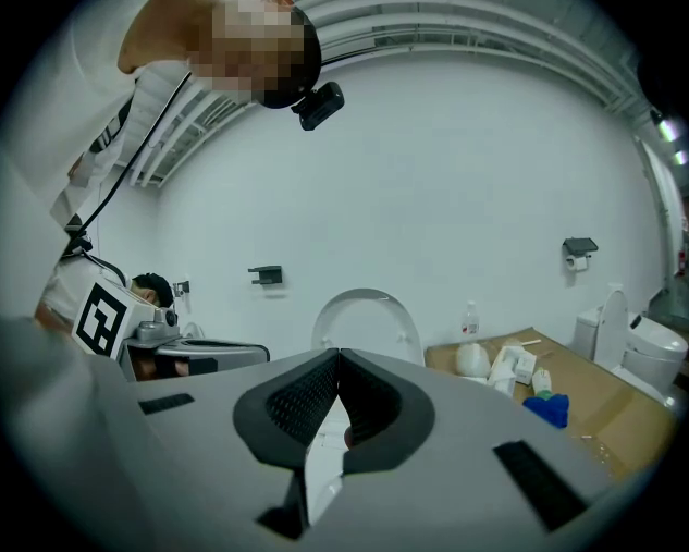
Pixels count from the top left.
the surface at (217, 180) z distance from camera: 1.028 m
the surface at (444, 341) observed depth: 0.661 m
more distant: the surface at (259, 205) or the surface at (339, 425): the surface at (259, 205)
